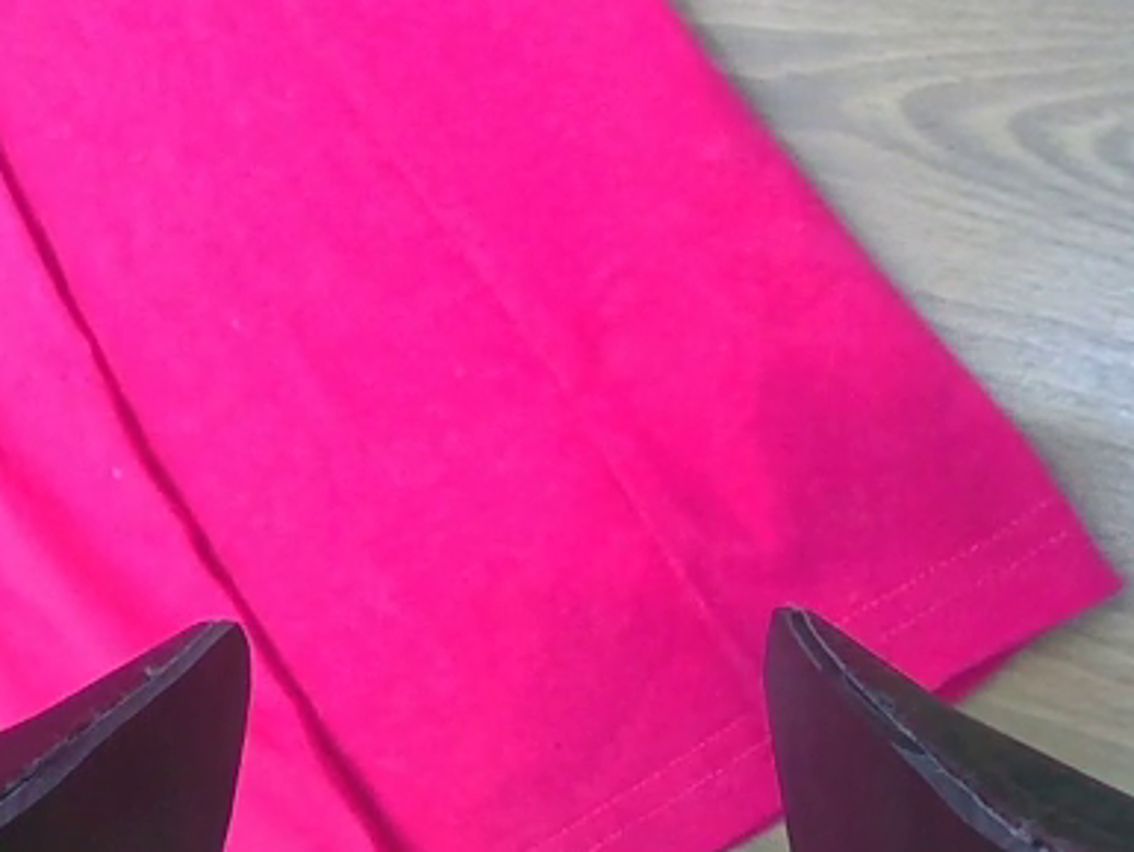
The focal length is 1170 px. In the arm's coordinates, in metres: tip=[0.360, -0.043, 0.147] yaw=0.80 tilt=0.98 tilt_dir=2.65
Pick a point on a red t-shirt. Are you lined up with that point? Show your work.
Red t-shirt: pixel (275, 234)
Where the gripper would land if lowered vertically: (727, 602)
Gap right in the image ≈ -0.115 m
Gap up in the image ≈ 0.094 m
Image right, in the arm's axes = (cos(yaw), sin(yaw)) = (cos(0.80), sin(0.80)) = (0.697, 0.717)
Image up, in the arm's axes = (-sin(yaw), cos(yaw)) = (-0.717, 0.697)
Move = gap right × image right + gap up × image up = -0.115 × (0.697, 0.717) + 0.094 × (-0.717, 0.697) = (-0.148, -0.017) m
Target = tip + move = (0.360, -0.043) + (-0.148, -0.017) = (0.212, -0.060) m
Length of the move = √((-0.148)² + (-0.017)²) = 0.149 m
Lined up (within 0.02 m)? 0.149 ≥ 0.02, so no
